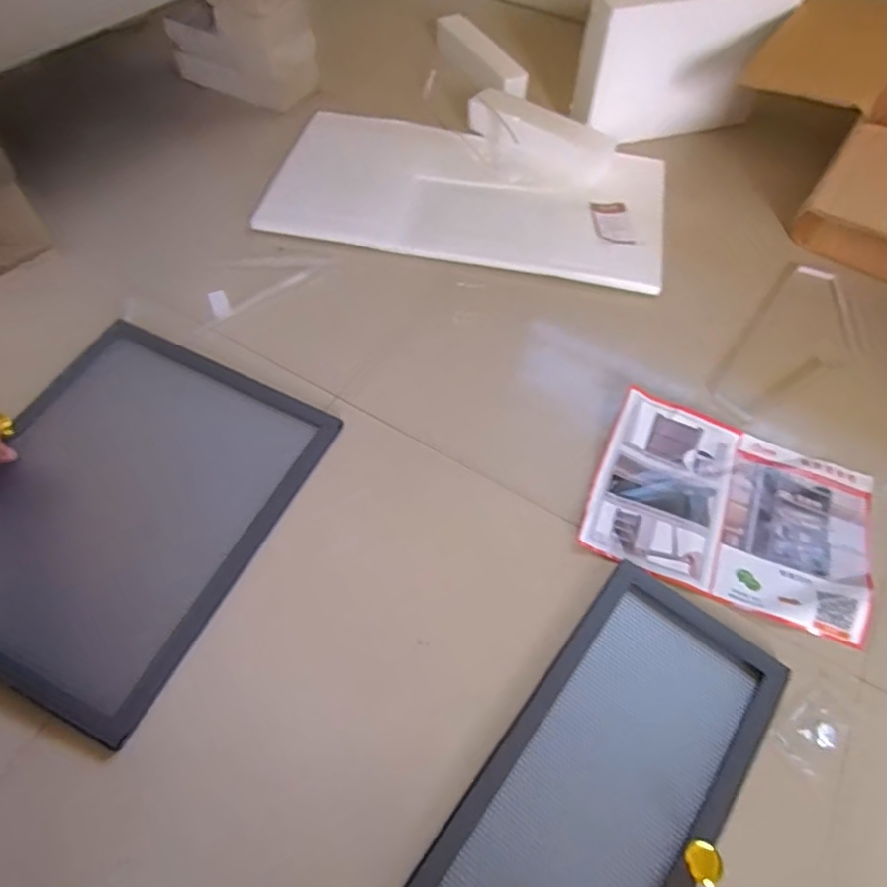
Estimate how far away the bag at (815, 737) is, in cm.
51.4
